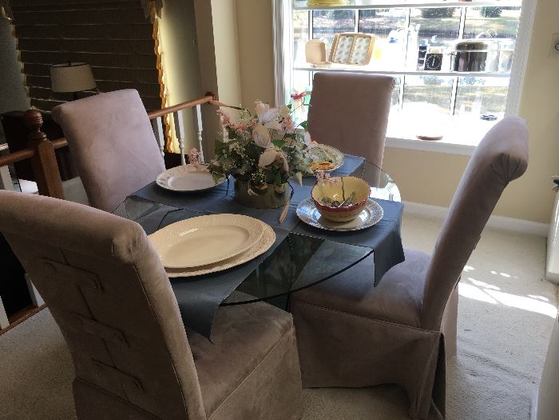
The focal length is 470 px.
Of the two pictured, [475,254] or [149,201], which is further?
[475,254]

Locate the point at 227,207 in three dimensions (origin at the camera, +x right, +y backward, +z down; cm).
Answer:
(-20, -177, -1)

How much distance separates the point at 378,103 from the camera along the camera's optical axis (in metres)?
2.43

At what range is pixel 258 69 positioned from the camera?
3.60 m

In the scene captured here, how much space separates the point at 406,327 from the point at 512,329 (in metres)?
0.86

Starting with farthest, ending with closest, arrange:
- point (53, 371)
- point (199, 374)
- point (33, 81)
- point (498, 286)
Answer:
1. point (33, 81)
2. point (498, 286)
3. point (53, 371)
4. point (199, 374)

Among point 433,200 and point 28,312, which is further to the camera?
point 433,200

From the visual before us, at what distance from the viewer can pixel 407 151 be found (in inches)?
129

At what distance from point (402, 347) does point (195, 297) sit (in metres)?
0.80

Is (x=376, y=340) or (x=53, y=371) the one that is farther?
(x=53, y=371)

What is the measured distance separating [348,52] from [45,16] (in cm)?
357

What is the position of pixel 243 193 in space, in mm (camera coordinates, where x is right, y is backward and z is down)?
(-135, -1750, -62)

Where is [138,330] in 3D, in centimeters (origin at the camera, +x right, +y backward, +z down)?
(-32, -108, 28)

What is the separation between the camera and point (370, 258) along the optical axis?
6.12 ft

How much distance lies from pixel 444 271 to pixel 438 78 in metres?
2.08

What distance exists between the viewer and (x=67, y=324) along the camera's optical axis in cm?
125

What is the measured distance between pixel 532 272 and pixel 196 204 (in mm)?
1934

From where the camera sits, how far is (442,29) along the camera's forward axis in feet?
10.0

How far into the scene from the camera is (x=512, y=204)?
3.04 metres

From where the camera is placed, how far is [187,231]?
5.16 feet

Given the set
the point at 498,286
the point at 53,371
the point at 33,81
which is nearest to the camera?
the point at 53,371

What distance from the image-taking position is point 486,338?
213 cm

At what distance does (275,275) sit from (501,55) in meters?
2.31
